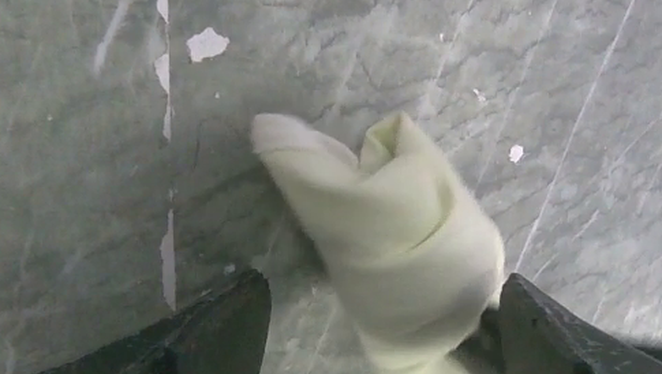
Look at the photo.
What's the depth to the surface at (x=365, y=70)?
Answer:
15.4 cm, roughly.
What's the depth to the surface at (x=414, y=68)?
Answer:
16.3 cm, roughly.
What's the depth to the surface at (x=55, y=101)?
Answer:
11.9 cm, roughly.
What's the depth to the surface at (x=631, y=315)?
Answer:
28.5 cm, roughly.
What's the depth to the surface at (x=239, y=154)?
Answer:
14.2 cm, roughly.
What's the depth to the surface at (x=344, y=137)?
Answer:
15.6 cm, roughly.
How far into the scene is the surface at (x=564, y=336), counting from the camera?
Answer:
That's 9.4 cm.
